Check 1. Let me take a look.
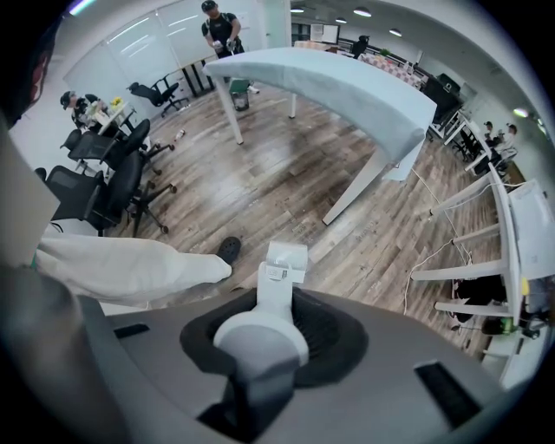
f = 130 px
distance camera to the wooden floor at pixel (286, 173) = 994 mm
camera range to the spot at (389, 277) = 717 mm
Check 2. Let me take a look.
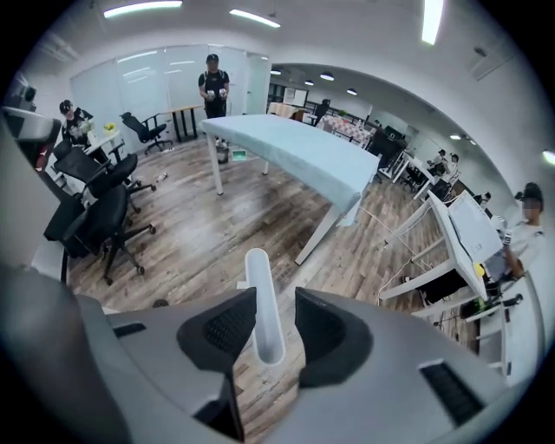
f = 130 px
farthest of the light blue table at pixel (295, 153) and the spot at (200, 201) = The spot at (200, 201)
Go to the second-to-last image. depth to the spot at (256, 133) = 1167 mm
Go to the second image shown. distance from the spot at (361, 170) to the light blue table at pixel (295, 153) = 342 mm
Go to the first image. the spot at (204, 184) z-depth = 1016 mm
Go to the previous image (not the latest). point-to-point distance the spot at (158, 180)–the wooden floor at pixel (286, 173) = 1355 mm
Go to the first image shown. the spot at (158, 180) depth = 1088 mm
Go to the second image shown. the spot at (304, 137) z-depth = 712 mm
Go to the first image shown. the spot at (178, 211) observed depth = 957 mm
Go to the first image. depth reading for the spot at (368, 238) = 811 mm
